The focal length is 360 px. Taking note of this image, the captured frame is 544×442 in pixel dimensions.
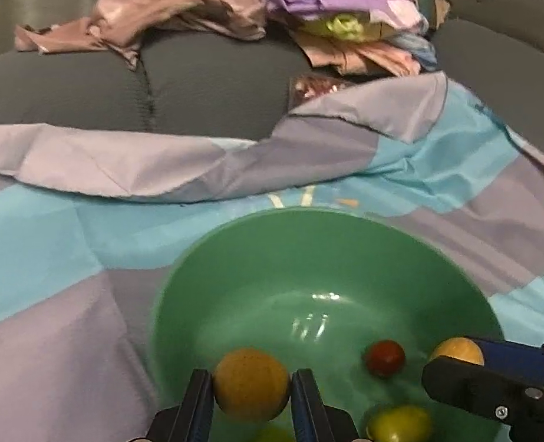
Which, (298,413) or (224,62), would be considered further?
(224,62)

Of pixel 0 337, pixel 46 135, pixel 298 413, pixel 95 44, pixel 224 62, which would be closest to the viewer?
pixel 298 413

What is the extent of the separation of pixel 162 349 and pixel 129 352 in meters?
0.054

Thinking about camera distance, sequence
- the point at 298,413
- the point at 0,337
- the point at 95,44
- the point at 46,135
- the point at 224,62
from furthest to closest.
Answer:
the point at 224,62 > the point at 95,44 > the point at 46,135 > the point at 0,337 > the point at 298,413

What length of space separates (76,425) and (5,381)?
2.76 inches

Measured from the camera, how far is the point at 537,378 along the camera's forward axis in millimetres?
113

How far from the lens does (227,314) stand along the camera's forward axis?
24.8cm

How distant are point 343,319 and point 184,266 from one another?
134 mm

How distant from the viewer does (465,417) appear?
0.165m

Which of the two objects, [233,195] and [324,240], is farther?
[233,195]

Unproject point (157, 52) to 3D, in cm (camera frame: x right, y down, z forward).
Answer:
(-16.1, -25.2, 47.5)

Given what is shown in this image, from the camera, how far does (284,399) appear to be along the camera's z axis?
109mm

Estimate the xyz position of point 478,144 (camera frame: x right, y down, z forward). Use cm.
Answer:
(34.3, -14.2, 53.1)

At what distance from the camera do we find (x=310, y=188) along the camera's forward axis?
45.7 cm

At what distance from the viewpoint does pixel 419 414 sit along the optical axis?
180 millimetres

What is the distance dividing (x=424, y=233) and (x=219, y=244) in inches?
11.00

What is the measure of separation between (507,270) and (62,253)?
1.644ft

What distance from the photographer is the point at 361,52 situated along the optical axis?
0.591 m

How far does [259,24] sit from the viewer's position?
501mm

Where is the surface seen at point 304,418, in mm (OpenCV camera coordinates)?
(9, 52, 86)

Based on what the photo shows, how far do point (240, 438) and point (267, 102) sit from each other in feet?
1.601

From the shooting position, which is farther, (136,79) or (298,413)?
(136,79)

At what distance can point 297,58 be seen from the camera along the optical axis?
0.576 meters
